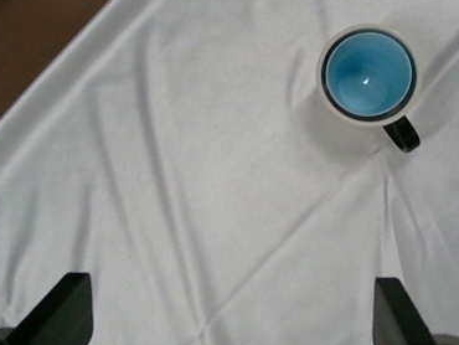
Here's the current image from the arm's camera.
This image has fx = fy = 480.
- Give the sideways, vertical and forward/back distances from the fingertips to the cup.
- right 0.117 m, up 0.070 m and forward 0.348 m
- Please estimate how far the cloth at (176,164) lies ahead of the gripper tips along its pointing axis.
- 0.375 m
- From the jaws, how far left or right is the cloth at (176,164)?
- left 0.089 m
